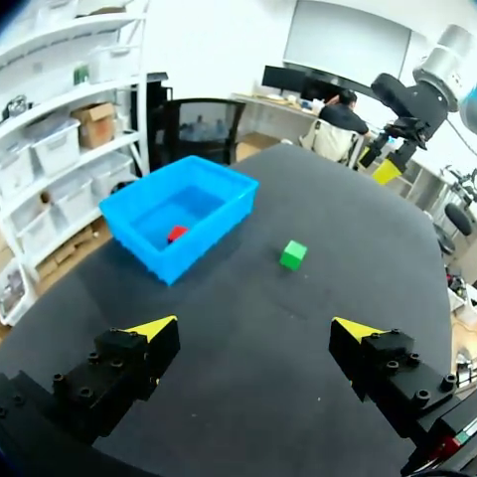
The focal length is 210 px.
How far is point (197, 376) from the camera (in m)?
0.195
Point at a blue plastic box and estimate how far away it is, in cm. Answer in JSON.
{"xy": [198, 194], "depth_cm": 42.2}
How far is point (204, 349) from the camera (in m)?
0.219
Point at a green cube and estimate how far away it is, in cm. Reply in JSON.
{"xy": [295, 252], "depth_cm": 31.7}
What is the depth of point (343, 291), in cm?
31.5
